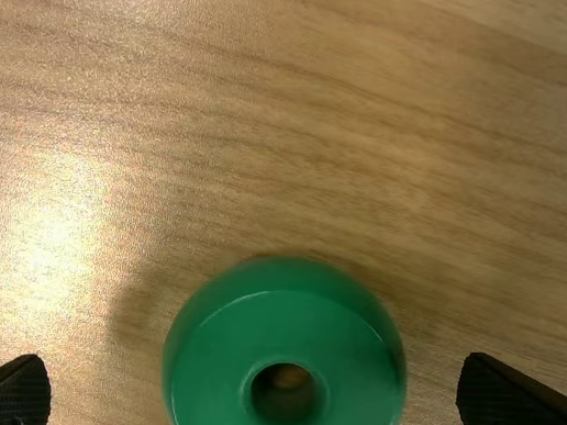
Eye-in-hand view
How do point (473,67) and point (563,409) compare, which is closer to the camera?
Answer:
point (563,409)
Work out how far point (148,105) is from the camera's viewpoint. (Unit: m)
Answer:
approx. 0.103 m
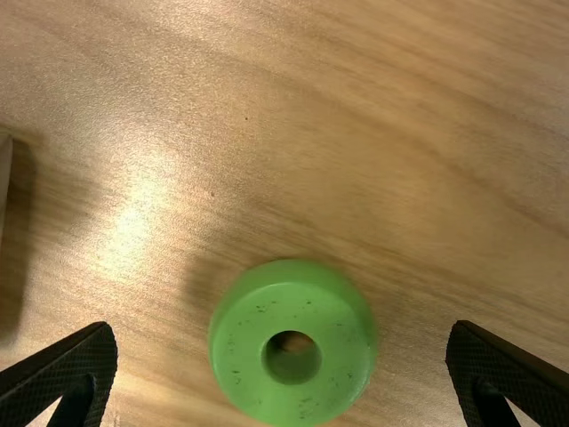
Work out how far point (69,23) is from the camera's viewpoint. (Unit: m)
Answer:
approx. 0.109 m
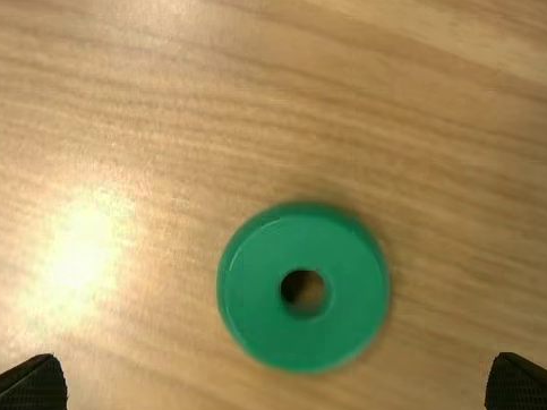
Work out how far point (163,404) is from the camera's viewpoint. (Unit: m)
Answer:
approx. 0.163 m
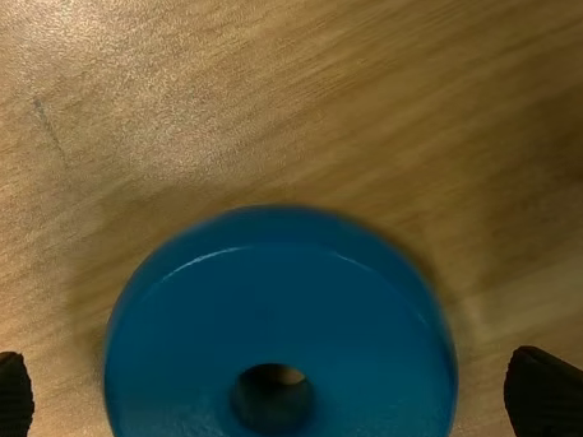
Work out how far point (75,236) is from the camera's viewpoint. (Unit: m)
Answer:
approx. 0.102 m
